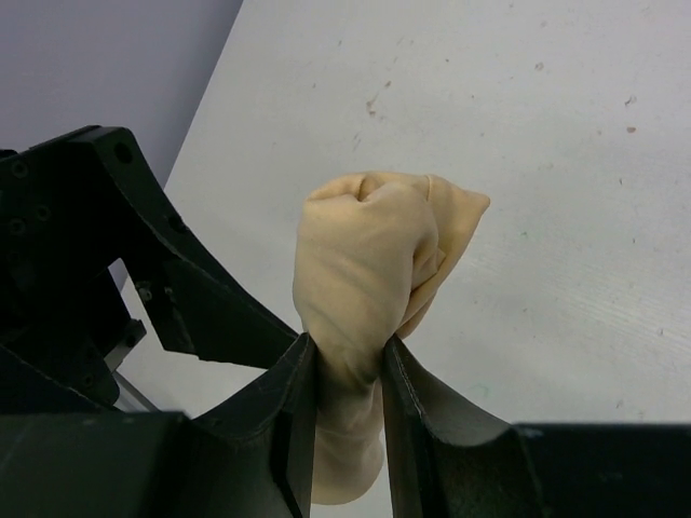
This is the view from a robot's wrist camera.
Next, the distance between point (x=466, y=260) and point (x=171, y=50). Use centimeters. ~53.6 centimeters
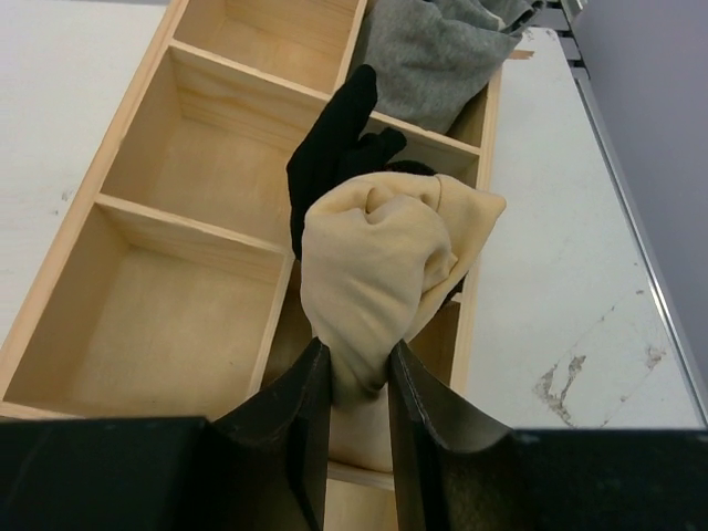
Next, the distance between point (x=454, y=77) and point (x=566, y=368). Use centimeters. ~17.0 centimeters
